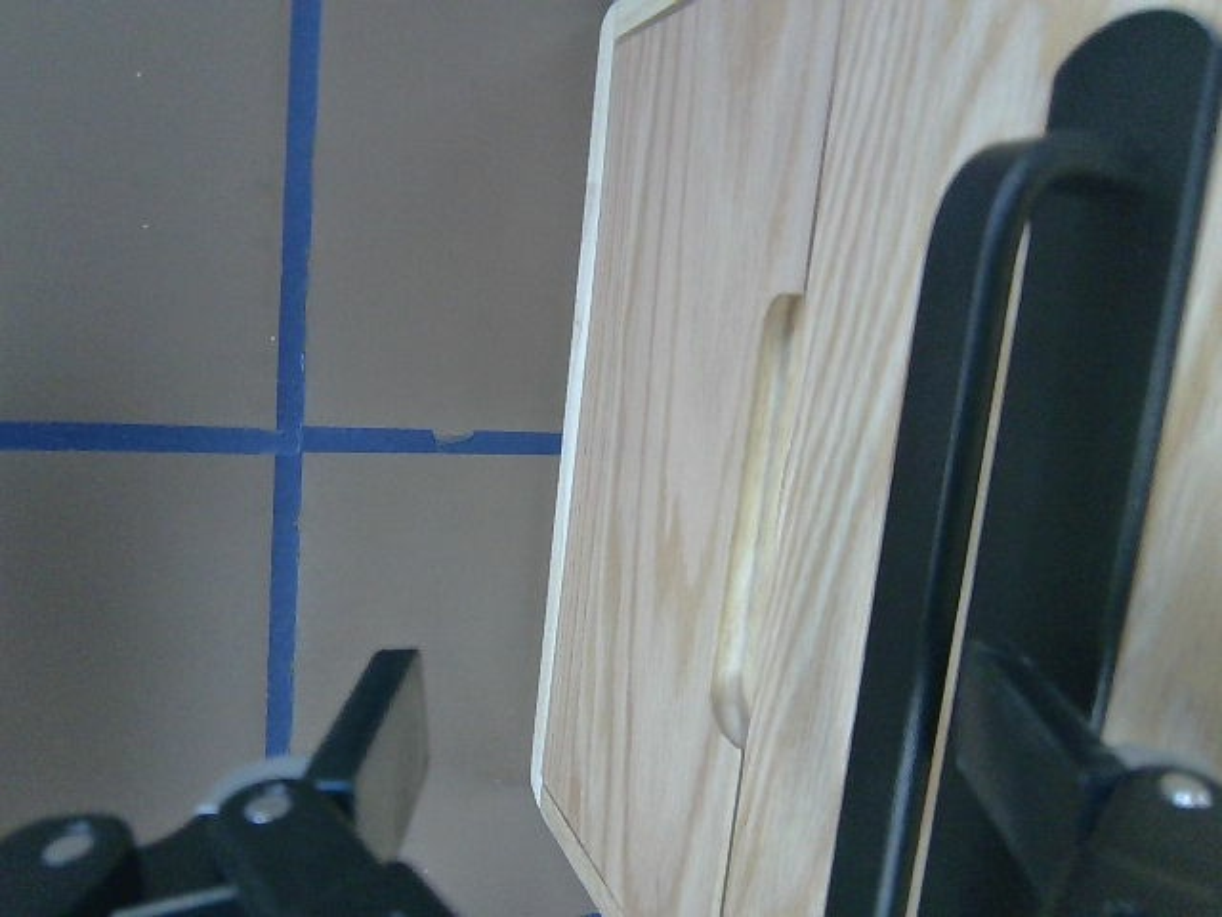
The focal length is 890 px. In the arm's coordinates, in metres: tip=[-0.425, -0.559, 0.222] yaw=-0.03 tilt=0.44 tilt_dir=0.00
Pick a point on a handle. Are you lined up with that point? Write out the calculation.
Handle: at (995, 191)
Spot straight below the gripper: (429, 456)
Error right in the picture: about 0.030 m
Error up in the picture: about 0.080 m
Picture right, in the arm's axes = (cos(yaw), sin(yaw)) = (cos(-0.03), sin(-0.03)) = (1.000, -0.030)
Picture up, in the arm's axes = (-sin(yaw), cos(yaw)) = (0.030, 1.000)
Move = error right * picture right + error up * picture up = 0.030 * (1.000, -0.030) + 0.080 * (0.030, 1.000) = (0.032, 0.079) m
Target = tip + move = (-0.425, -0.559) + (0.032, 0.079) = (-0.393, -0.480) m
Distance to move = sqrt(0.032^2 + 0.079^2) = 0.085 m
Lined up (within 0.02 m)? 0.085 >= 0.02, so no
